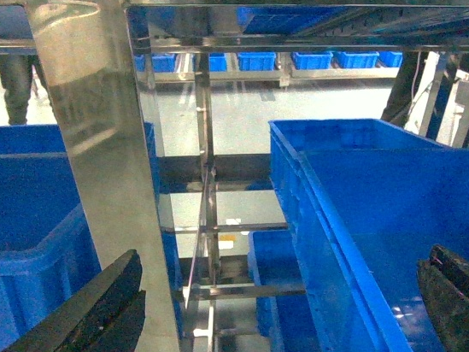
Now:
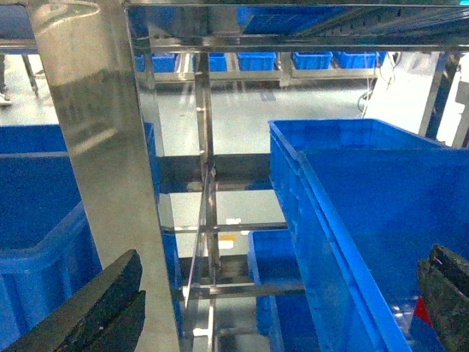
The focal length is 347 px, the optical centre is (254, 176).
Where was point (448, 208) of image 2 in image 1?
[449, 208]
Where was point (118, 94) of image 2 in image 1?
[117, 94]
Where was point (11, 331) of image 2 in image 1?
[10, 333]
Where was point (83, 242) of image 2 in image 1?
[83, 243]
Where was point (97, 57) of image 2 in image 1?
[97, 57]
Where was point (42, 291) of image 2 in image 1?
[42, 293]
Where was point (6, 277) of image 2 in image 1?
[5, 279]
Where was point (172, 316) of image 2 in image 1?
[172, 317]
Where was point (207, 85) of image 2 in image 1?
[207, 84]
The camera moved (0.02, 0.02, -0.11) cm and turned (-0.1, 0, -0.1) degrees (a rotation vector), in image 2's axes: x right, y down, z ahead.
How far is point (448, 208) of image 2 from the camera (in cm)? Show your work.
Match in image 1: (449, 208)
Lens distortion: small
Corrected for the turn = (449, 208) rotated by (0.1, 0, 0.1) degrees = (449, 208)
Disparity in x = 449 - 448 = 1 px, too small to triangulate
Depth by eye ≈ 61.6 cm
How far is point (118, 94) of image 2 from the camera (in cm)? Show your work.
Match in image 1: (117, 94)
Lens distortion: small
Corrected for the turn = (117, 94) rotated by (0.1, 0, 0.1) degrees = (117, 93)
Disparity in x = 117 - 118 = -1 px, too small to triangulate
Depth by eye ≈ 14.6 cm
